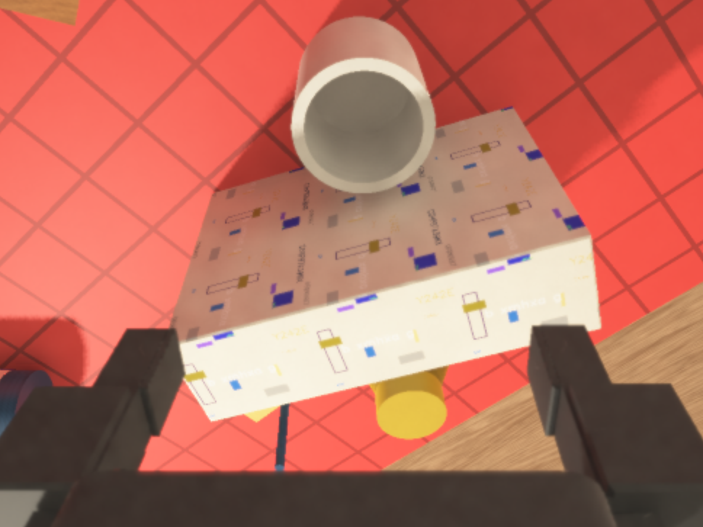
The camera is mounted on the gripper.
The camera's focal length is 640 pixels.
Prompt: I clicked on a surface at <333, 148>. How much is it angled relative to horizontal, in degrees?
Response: 90

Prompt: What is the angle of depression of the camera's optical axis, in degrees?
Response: 55

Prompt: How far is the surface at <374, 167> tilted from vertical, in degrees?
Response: 0

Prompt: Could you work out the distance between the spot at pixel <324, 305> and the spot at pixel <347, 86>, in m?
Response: 0.12

